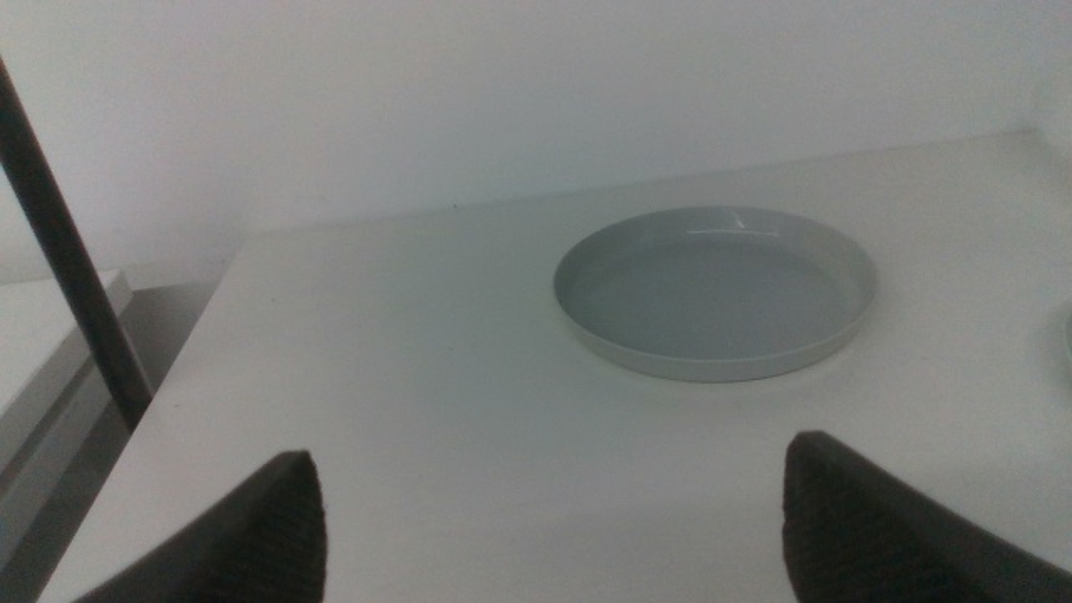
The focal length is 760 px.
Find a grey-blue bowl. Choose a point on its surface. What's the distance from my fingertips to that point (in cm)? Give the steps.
Where the fingertips would meet: pixel (560, 499), depth ≈ 11.9 cm
Grey-blue bowl: pixel (717, 288), depth ≈ 47.7 cm
Forward = object depth − fingertip depth = 47.7 − 11.9 = 35.8 cm
Right of the fingertips ≈ 11.1 cm
Down from the fingertips ≈ -3.9 cm
Total distance = √(forward² + right² + down²) = √(35.8² + 11.1² + (-3.9)²) = 37.7 cm
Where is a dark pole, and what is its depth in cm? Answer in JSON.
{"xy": [69, 252], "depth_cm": 39.1}
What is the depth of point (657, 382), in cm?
40.6
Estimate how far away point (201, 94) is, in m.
0.58
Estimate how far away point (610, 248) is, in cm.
52.8
